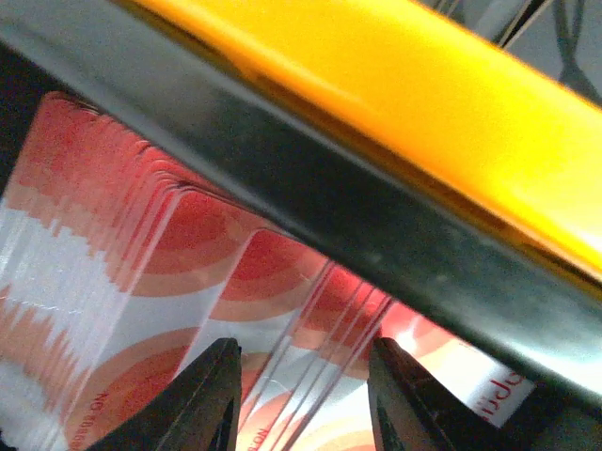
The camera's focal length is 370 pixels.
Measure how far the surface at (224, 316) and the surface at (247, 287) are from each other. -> 11 mm
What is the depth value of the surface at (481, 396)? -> 102 mm
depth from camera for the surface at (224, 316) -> 102 mm
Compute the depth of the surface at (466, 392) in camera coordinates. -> 103 mm
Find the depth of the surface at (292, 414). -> 109 mm
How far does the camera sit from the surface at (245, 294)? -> 101 mm
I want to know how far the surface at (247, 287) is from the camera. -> 100 mm
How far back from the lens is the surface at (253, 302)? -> 102 mm
